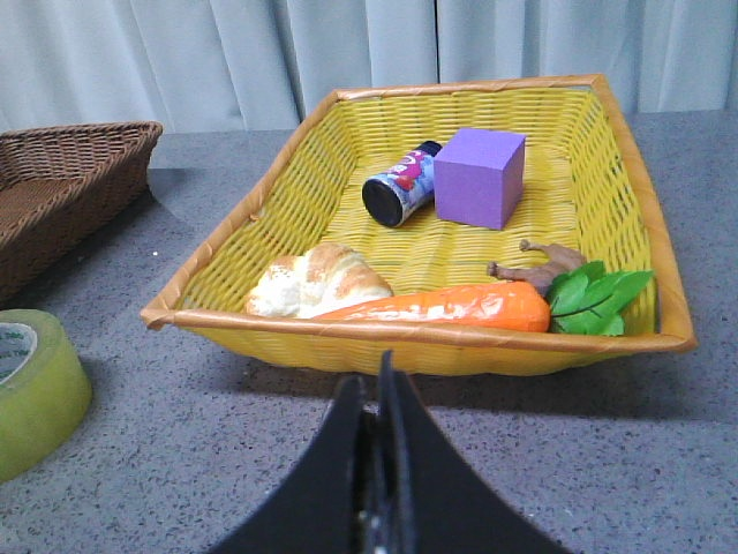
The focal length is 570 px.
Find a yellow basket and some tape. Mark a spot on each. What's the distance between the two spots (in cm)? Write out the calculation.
Yellow basket: at (590, 201), depth ≈ 45.0 cm
Tape: at (44, 383), depth ≈ 32.9 cm
Difference across the image ≈ 38.0 cm
Depth difference = 45.0 - 32.9 = 12.1 cm
Straight-line distance = sqrt(difference across the image^2 + depth difference^2) = sqrt(38.0^2 + 12.1^2) = 39.9 cm
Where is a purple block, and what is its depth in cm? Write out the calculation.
Pixel: (477, 167)
Edges: (474, 224), (481, 129)
Span in the image = sqrt((481 - 474)^2 + (224 - 129)^2) = 95 px
Actual span ≈ 8.1 cm
Depth = focal length * actual span / span in the image = 570 * 8.1 / 95 = 48.6 cm
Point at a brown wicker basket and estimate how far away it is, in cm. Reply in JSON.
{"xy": [44, 176], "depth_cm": 69.2}
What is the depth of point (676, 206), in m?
0.49
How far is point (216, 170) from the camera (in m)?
0.69
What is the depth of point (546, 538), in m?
0.06
